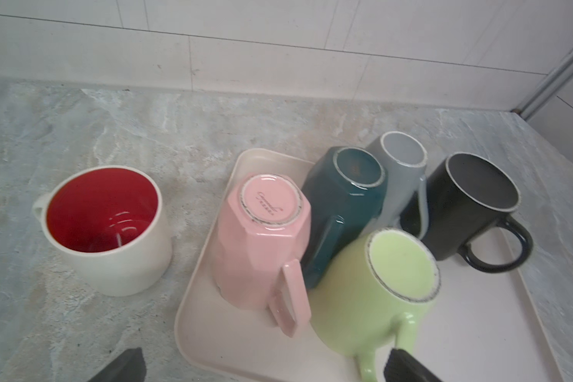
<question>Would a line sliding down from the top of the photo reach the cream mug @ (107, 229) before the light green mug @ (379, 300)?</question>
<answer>yes</answer>
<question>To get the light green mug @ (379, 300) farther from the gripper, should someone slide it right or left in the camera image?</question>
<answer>right</answer>
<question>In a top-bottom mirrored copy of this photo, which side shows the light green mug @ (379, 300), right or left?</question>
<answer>right</answer>
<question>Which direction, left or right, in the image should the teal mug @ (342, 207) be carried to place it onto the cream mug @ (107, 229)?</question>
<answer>left</answer>
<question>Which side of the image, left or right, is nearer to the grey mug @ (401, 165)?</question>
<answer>right</answer>
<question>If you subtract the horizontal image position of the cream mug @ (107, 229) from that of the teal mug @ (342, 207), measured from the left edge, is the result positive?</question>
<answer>yes</answer>
